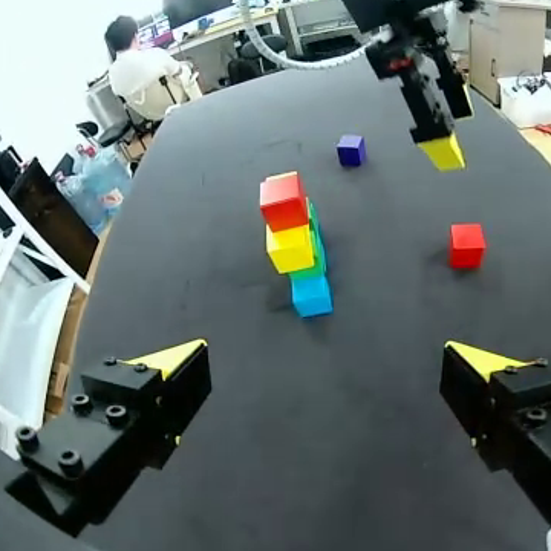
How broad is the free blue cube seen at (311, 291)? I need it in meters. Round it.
about 0.03 meters

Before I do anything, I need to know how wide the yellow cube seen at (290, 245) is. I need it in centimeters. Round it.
about 4 centimeters

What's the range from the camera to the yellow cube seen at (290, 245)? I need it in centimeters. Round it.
about 24 centimeters

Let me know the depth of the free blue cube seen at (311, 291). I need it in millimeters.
about 280 millimeters

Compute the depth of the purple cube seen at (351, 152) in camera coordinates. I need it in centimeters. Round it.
about 42 centimeters

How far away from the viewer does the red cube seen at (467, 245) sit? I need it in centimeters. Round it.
about 28 centimeters

